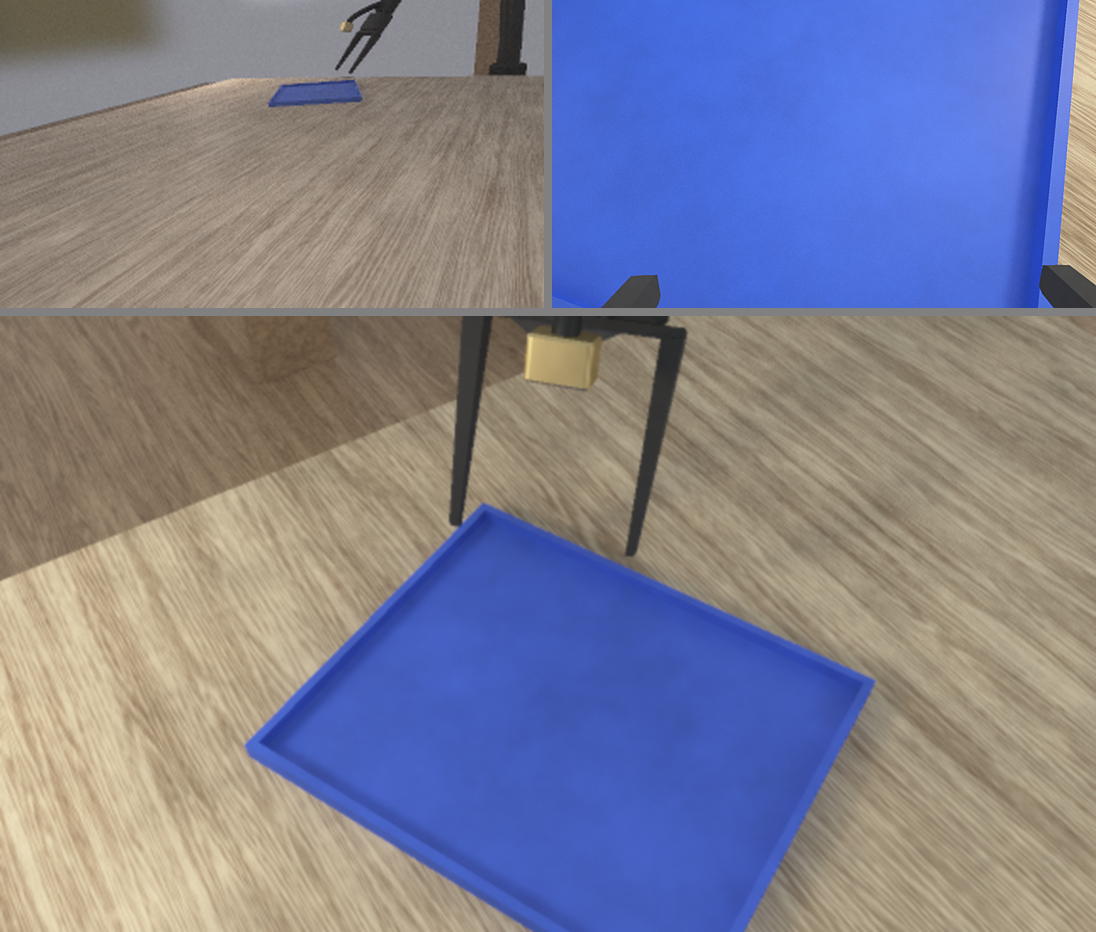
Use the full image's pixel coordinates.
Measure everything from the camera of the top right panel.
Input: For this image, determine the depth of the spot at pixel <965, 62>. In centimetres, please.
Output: 17.1
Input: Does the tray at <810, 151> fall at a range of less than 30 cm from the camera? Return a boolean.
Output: true
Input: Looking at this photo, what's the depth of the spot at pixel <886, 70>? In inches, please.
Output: 6.7
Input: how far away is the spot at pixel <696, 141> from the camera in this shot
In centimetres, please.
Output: 15.6
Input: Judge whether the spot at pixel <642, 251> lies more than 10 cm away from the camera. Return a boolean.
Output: true
